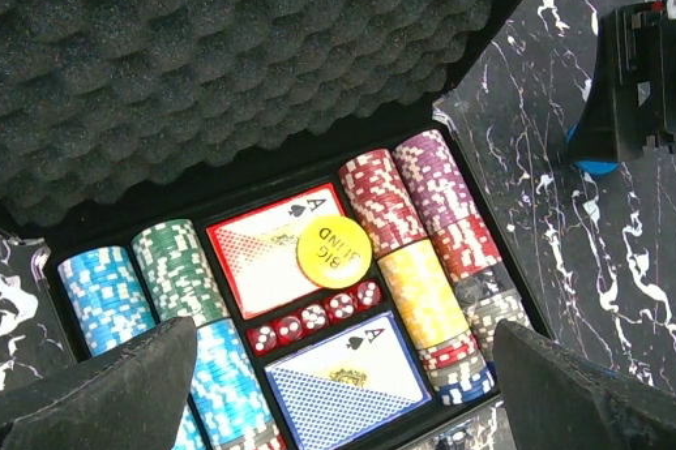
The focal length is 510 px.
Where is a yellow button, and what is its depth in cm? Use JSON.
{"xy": [332, 247], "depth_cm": 34.3}
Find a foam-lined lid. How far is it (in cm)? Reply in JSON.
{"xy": [115, 80], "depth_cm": 21.3}
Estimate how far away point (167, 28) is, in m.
0.197
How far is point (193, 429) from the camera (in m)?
0.302
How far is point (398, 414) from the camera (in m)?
0.332
